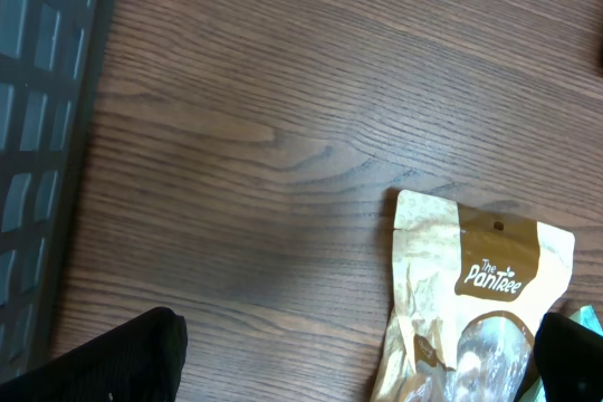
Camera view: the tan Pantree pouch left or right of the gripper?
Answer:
Right
